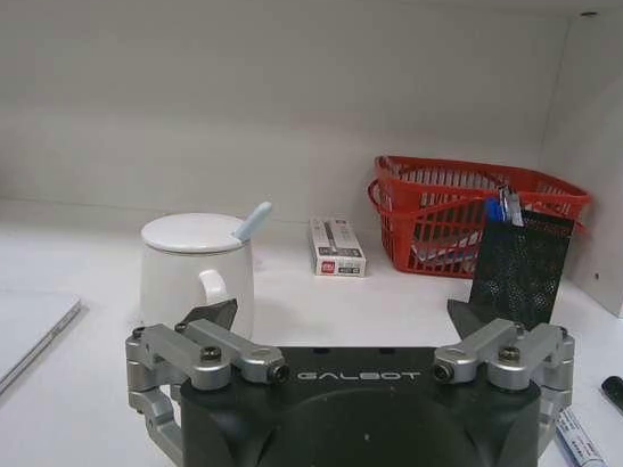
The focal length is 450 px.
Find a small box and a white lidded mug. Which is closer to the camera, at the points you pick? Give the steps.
Small box: pixel (336, 248), depth ≈ 51.7 cm
White lidded mug: pixel (197, 260), depth ≈ 30.4 cm
Comparison: 30.4 < 51.7
Closer to the camera: white lidded mug
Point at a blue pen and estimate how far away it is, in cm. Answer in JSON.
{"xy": [583, 442], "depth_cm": 27.4}
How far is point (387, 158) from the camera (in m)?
0.617
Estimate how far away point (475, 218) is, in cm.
48.1
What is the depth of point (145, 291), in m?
0.323
